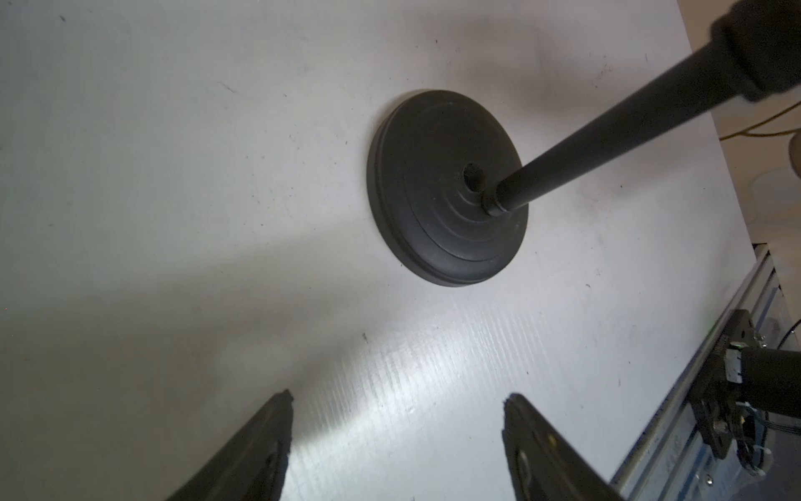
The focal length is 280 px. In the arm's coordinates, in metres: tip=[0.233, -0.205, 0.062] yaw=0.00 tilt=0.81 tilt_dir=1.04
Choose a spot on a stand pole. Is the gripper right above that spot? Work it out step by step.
Stand pole: pixel (607, 130)
Spot straight below the gripper: (352, 379)
Error right in the image ~ 0.061 m
Error up in the image ~ 0.090 m
Image right, in the arm's axes = (cos(yaw), sin(yaw)) = (cos(0.00), sin(0.00)) = (1.000, 0.000)
Image up, in the arm's axes = (-sin(yaw), cos(yaw)) = (0.000, 1.000)
Move = error right * image right + error up * image up = 0.061 * (1.000, 0.000) + 0.090 * (0.000, 1.000) = (0.061, 0.090) m
New position = tip + move = (0.233, -0.205) + (0.061, 0.090) = (0.294, -0.115) m
Length of the move = sqrt(0.061**2 + 0.090**2) = 0.109 m
Lined up (within 0.02 m)? 0.109 >= 0.02, so no
